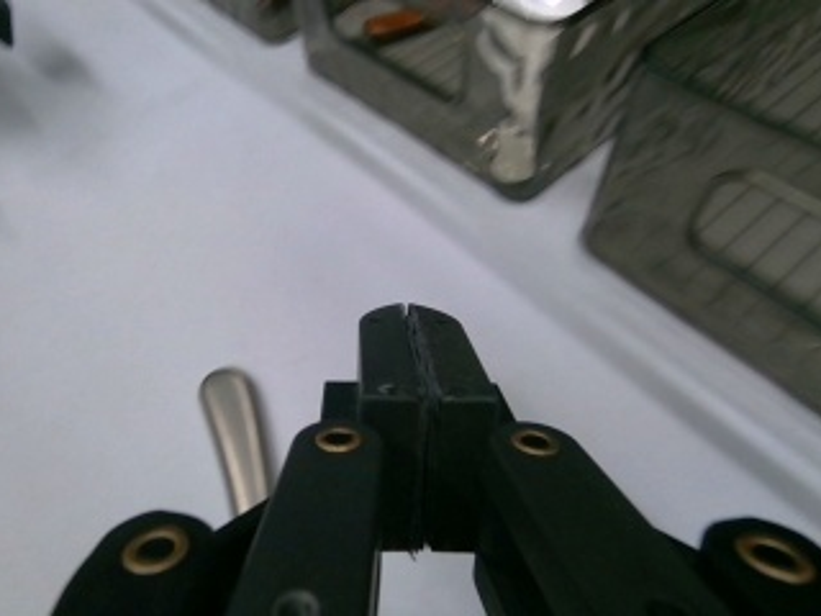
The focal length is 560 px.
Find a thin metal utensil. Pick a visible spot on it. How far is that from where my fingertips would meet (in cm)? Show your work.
Where the fingertips would meet: pixel (392, 351), depth ≈ 11.2 cm
Thin metal utensil: pixel (229, 401), depth ≈ 18.7 cm
Forward = object depth − fingertip depth = 18.7 − 11.2 = 7.5 cm
Right of the fingertips ≈ -4.9 cm
Down from the fingertips ≈ 2.3 cm
Distance = √(forward² + right² + down²) = √(7.5² + (-4.9)² + 2.3²) = 9.2 cm
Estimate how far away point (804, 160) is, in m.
0.127
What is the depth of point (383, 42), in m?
0.296
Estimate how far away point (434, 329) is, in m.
0.094
